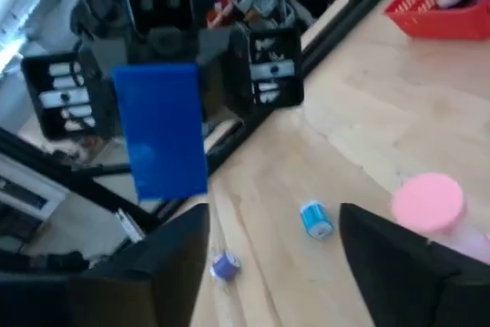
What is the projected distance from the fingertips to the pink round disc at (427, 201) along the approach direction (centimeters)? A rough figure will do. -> 8 centimeters
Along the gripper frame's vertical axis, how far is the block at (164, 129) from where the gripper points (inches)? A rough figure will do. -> 1 inch up
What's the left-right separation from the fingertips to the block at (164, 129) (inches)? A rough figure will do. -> 2 inches left
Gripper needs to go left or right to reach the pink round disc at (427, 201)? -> right
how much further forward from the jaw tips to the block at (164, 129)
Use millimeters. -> 35 millimeters
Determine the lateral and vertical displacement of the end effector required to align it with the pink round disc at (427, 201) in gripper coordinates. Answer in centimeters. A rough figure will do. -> 11 centimeters right / 3 centimeters down
